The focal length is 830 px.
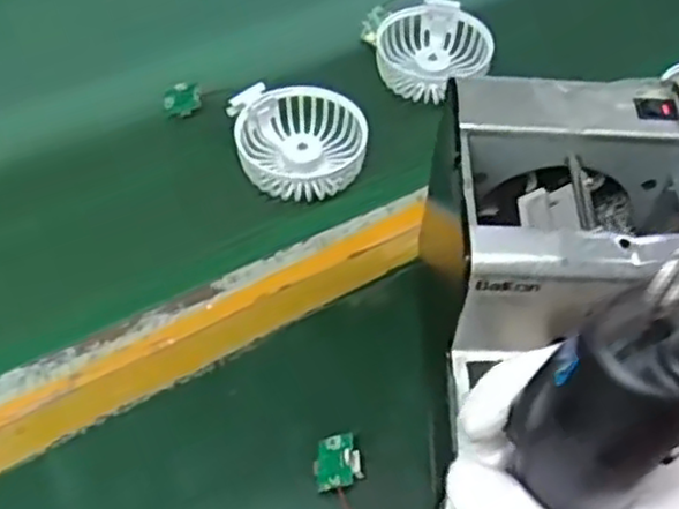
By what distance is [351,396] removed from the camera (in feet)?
1.546

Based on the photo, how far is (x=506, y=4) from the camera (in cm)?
85.6

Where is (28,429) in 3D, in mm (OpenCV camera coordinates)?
(-168, 96, 459)

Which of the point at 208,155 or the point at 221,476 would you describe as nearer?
the point at 221,476

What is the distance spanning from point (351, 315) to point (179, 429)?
0.395 feet

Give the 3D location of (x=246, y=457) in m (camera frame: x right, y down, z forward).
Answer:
(-0.050, 0.110, 0.446)

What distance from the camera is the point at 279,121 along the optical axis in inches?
23.39

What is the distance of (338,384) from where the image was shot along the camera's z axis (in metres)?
0.475

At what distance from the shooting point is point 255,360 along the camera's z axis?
1.582 feet

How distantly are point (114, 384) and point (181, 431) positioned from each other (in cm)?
5.0

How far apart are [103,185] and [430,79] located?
25.1 centimetres

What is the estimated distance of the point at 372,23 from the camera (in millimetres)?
666

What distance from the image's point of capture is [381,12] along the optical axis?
0.671 m

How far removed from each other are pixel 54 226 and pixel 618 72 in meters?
0.534

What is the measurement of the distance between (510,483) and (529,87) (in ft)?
0.765

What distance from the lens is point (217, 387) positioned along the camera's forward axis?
1.553 feet

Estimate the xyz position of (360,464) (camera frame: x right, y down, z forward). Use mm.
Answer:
(12, 113, 439)

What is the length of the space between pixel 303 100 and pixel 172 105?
0.099m

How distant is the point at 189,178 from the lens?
0.620 meters
